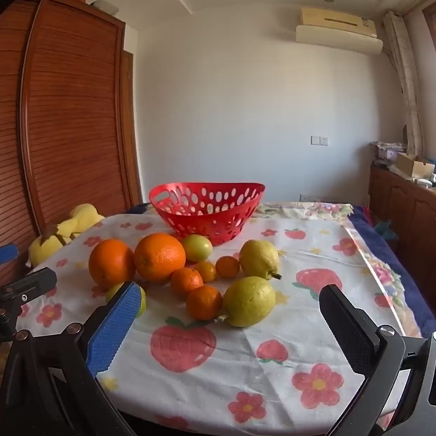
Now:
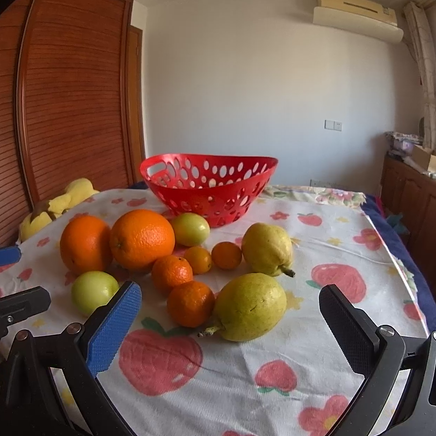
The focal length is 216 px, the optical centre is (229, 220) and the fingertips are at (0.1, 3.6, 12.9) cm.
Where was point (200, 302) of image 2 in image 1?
[212, 299]
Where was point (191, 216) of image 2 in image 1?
[197, 237]
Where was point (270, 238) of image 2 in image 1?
[260, 251]
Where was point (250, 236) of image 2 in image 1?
[245, 251]
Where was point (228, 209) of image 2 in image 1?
[226, 230]
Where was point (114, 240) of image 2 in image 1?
[139, 258]
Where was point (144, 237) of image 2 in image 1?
[164, 254]
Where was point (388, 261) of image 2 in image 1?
[362, 263]
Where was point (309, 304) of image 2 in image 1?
[295, 300]
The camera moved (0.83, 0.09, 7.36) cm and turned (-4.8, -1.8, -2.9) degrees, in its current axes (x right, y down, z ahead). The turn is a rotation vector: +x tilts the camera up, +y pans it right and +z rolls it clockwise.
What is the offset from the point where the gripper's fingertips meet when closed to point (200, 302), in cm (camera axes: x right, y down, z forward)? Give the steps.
Match in image 1: (212, 299)
Lens distortion: small
Corrected for the turn = (212, 299) rotated by (4.8, 1.8, 2.9) degrees = (216, 278)
Disparity in y = 278 − 302 = -24 px
Pixels from centre = 278 − 220 = 58 px
Depth = (focal length × move down − pixels from centre × move ahead) / disparity = (216 × 0.09 − 58 × 7.36) / (-24) = (19.44 − 426.88) / (-24) = -407.44 / (-24) = 17.0 cm
Right of the camera ≈ -2.5 cm
Down from the camera ≈ 6.8 cm
Offset = (right, down, depth) − fingertips = (-2.5, 6.8, 17.0) − (0.1, 3.6, 12.9) = (-2.6, 3.2, 4.1) cm
Between the fingers? no
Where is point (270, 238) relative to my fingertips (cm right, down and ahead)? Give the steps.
Match in image 1: (260, 251)
Lens distortion: small
Corrected for the turn = (260, 251) rotated by (4.8, 1.8, 2.9) degrees = (266, 235)
Disparity in x = 266 − 270 = -4 px, too small to triangulate
Depth ≈ 23.7 cm
Right of the camera = (x − centre x) × depth / focal length = (270 − 229) × 23.7 / 216 = 4.5 cm
Down from the camera = (y − centre y) × depth / focal length = (238 − 220) × 23.7 / 216 = 2.0 cm
Offset = (right, down, depth) − fingertips = (4.5, 2.0, 23.7) − (0.1, 3.6, 12.9) = (4.4, -1.6, 10.8) cm
Between the fingers? no
